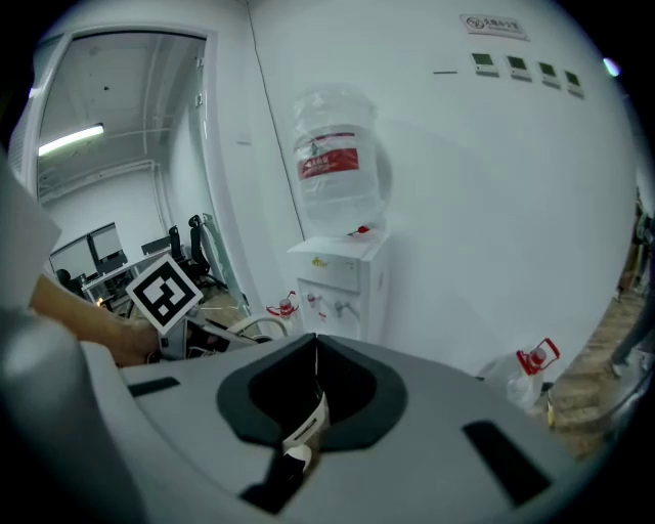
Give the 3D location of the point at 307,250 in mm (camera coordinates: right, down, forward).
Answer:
(-44, -34, 458)

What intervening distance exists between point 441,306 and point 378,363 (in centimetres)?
65.4

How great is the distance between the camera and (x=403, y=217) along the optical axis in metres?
0.494

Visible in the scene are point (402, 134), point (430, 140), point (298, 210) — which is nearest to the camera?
point (430, 140)

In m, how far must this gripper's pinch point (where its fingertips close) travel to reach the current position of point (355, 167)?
0.384

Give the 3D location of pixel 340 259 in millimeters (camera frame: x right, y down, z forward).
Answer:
(46, -6, 393)

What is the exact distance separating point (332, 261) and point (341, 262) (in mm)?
27

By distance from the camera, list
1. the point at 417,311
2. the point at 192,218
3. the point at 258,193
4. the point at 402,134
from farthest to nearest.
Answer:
the point at 192,218 → the point at 258,193 → the point at 417,311 → the point at 402,134

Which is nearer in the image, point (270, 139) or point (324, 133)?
point (324, 133)

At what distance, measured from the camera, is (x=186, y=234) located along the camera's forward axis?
252.5 cm

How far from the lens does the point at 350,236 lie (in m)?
0.455

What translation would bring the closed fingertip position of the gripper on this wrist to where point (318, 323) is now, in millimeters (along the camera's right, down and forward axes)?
(-7, 202, 501)

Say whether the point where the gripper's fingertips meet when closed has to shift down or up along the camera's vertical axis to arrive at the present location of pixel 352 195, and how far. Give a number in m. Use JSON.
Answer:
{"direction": "up", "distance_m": 0.223}

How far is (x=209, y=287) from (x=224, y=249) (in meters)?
1.995

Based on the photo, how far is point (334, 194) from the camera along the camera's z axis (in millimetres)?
381

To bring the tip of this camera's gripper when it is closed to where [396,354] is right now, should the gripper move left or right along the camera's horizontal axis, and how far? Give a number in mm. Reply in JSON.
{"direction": "right", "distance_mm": 49}

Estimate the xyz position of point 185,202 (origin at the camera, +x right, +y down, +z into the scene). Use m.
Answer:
(-2.204, -0.964, 1.930)

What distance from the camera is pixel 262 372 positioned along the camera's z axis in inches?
2.36

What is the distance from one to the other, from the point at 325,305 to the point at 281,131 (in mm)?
803

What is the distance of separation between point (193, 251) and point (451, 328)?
9.450 ft

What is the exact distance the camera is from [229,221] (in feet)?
2.412

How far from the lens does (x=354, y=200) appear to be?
1.267 ft

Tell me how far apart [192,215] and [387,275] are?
2.667 meters

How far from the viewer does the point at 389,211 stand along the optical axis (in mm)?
512

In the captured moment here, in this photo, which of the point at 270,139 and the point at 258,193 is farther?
the point at 258,193

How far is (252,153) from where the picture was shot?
72.5cm

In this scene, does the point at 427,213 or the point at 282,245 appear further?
the point at 282,245
